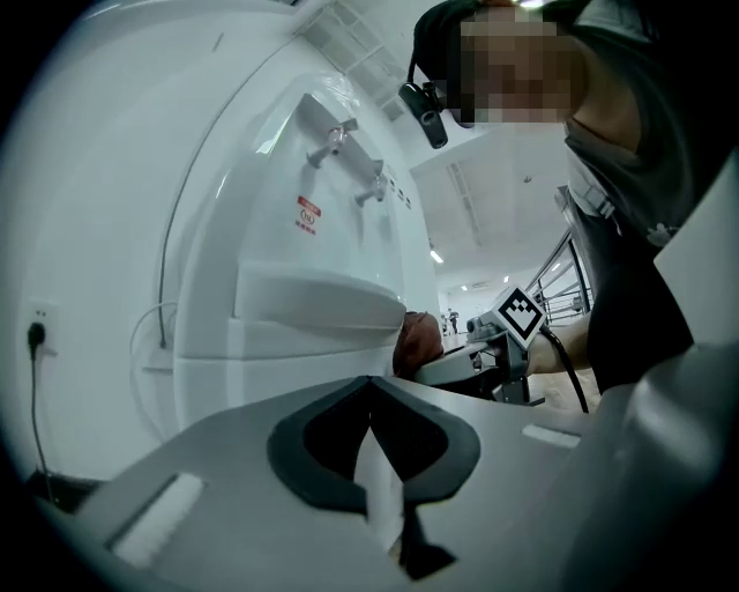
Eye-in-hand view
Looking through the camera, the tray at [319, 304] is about 13 cm away.
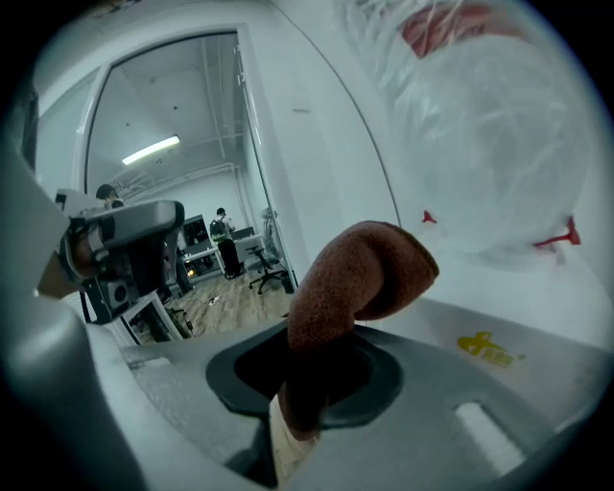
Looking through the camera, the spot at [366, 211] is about 50 cm away.
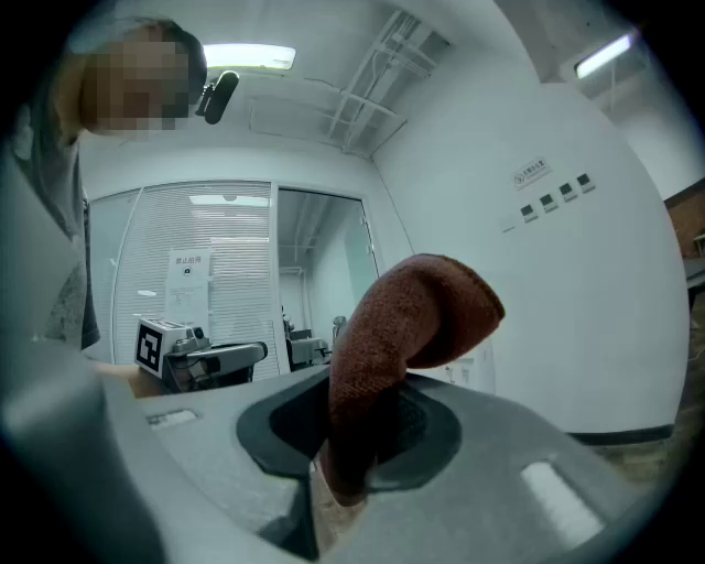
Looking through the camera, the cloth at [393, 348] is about 7 cm away.
